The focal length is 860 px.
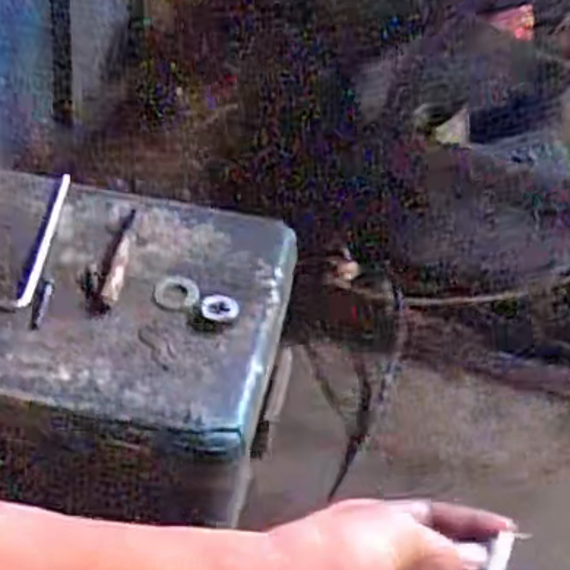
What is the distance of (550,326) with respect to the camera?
134.4 cm

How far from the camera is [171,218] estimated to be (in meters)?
0.91

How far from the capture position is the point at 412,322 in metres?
1.35

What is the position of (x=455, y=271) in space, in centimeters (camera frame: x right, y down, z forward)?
(26.1, -2.0, 136.7)

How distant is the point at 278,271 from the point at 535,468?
565 mm

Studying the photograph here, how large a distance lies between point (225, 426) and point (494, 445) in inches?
25.44

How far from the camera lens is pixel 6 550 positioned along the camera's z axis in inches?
14.74

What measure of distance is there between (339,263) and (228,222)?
51.7 centimetres

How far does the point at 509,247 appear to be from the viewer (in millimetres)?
1358

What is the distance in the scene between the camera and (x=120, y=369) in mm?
757

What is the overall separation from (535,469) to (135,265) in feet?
2.20

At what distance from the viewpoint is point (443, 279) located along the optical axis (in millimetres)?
1372

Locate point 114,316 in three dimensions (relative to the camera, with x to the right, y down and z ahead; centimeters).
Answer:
(-16.4, 3.1, 81.3)

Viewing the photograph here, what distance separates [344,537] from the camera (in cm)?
38.6

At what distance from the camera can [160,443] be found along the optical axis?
2.399 feet

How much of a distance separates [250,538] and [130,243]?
52.6 cm

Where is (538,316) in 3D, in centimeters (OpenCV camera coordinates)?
(38.2, 5.0, 134.5)

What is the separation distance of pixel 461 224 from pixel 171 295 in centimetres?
64.2
